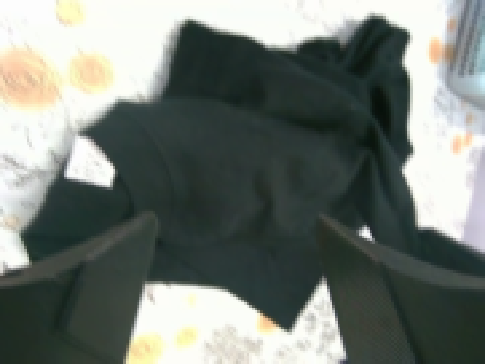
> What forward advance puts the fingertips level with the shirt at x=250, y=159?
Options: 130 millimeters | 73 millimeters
73 millimeters
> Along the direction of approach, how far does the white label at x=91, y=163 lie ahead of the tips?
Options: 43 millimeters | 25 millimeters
43 millimeters
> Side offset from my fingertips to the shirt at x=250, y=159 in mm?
Right 11 millimeters.
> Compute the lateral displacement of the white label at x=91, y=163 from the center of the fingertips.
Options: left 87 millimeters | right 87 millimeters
left 87 millimeters
